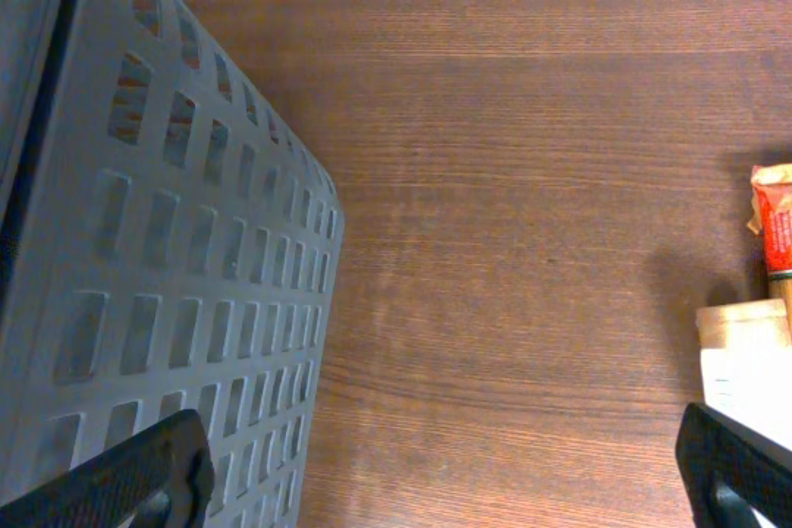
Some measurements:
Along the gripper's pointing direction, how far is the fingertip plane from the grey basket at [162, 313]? roughly 8 cm
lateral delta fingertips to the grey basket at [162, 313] 10 cm left
